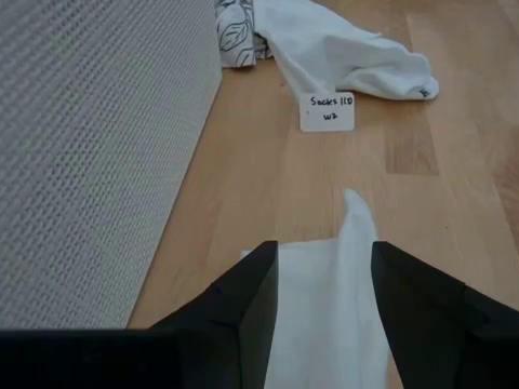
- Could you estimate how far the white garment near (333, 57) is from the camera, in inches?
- 12.7 in
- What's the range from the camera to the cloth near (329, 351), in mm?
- 186 mm
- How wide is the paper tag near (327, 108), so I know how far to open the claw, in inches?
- 1.4 in
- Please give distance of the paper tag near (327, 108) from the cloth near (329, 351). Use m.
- 0.210 m
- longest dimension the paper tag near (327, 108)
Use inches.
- 1.9 in
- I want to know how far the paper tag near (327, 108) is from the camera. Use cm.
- 31.7 cm
